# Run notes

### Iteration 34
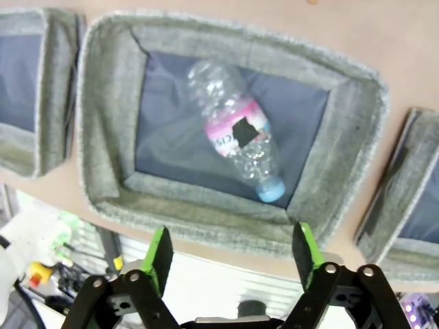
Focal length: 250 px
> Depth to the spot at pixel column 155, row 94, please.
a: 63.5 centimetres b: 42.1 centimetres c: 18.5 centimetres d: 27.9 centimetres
d

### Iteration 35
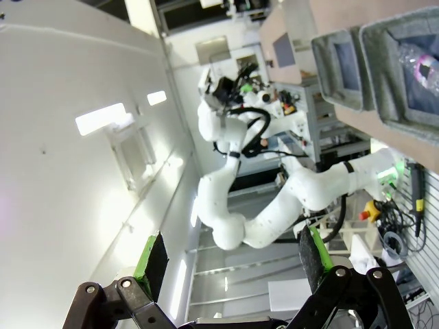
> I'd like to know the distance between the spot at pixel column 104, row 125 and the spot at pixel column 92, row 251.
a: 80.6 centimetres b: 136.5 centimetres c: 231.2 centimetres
b
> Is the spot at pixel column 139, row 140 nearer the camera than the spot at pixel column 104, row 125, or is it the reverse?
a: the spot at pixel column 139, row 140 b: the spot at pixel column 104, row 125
b
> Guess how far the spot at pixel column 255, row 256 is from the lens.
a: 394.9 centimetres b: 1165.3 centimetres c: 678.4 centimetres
a

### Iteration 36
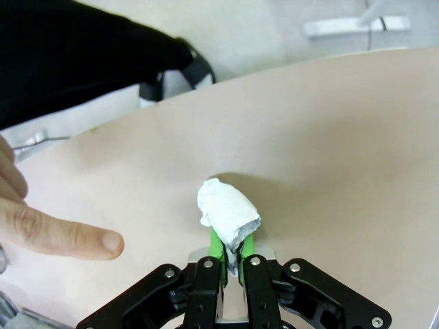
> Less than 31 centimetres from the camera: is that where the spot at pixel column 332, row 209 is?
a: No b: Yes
b
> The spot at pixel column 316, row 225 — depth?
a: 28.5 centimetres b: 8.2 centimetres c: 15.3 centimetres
c
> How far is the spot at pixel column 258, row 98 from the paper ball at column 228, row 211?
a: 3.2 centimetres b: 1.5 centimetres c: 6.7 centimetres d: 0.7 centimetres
c

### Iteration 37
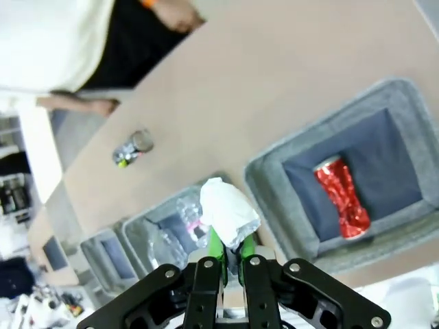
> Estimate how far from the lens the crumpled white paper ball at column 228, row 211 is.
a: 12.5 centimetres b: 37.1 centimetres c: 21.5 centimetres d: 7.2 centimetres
a
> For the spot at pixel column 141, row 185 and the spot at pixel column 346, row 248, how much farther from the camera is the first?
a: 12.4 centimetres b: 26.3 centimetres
b

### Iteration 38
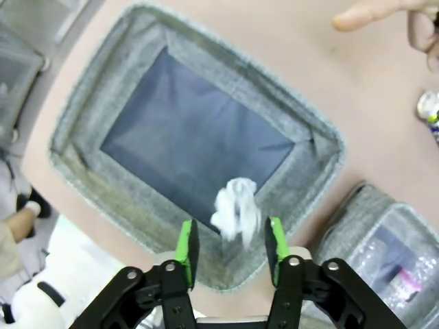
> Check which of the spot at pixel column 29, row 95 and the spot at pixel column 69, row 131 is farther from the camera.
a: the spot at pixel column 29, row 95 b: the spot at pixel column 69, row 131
a
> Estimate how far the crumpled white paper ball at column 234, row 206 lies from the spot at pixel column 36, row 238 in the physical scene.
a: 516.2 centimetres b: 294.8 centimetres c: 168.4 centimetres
c
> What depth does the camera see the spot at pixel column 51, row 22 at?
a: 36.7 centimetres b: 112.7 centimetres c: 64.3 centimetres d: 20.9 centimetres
b
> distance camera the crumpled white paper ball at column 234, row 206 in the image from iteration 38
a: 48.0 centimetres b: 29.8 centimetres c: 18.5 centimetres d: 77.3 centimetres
b
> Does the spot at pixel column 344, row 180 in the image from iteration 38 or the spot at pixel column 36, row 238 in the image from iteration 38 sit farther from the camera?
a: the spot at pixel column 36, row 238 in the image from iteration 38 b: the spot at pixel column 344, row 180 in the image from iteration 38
a
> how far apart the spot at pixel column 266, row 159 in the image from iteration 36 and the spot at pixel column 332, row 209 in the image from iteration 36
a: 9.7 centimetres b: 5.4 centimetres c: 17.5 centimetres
b
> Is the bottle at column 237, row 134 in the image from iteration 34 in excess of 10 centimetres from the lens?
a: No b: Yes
b
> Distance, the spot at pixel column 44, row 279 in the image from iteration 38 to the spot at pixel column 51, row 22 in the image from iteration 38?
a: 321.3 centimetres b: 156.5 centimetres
b
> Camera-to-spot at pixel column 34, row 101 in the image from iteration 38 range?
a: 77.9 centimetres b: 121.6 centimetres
b
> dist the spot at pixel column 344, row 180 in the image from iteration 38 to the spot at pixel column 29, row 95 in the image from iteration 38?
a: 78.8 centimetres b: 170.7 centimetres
b
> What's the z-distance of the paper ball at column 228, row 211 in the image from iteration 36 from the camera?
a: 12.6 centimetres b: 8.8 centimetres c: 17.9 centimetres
a
